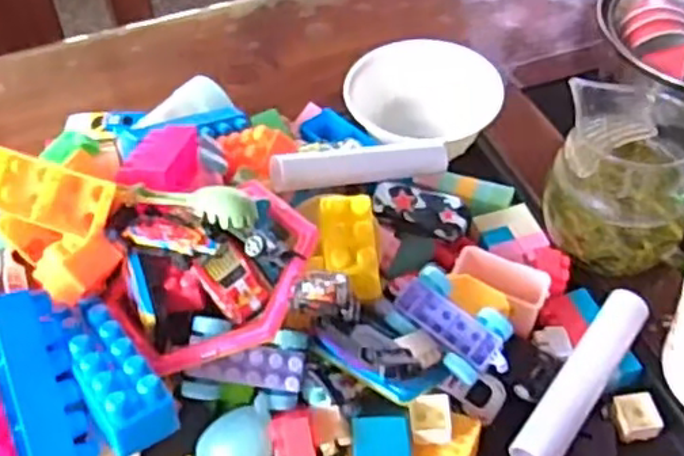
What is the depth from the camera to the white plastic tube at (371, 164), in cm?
49.7
